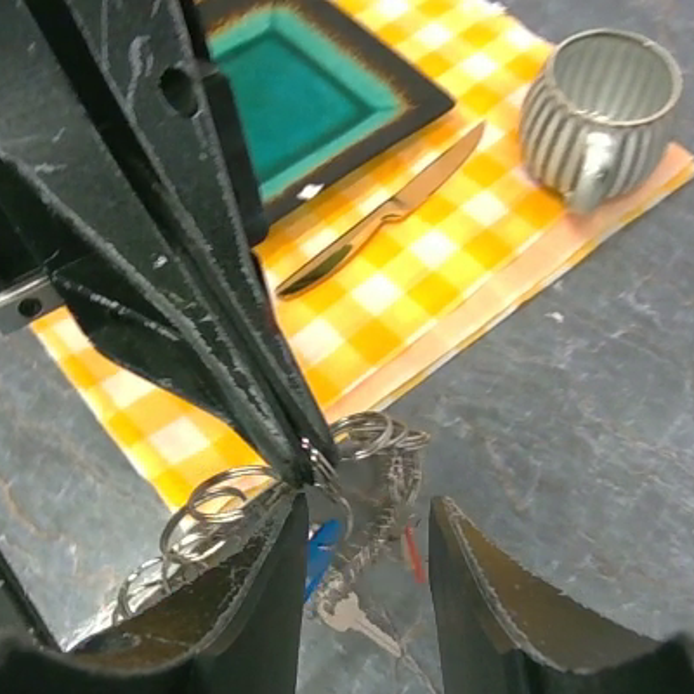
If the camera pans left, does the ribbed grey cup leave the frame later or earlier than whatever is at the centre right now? Earlier.
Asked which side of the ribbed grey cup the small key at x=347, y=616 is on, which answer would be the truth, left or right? Left.
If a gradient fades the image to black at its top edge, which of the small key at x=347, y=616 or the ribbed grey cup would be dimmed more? The ribbed grey cup.
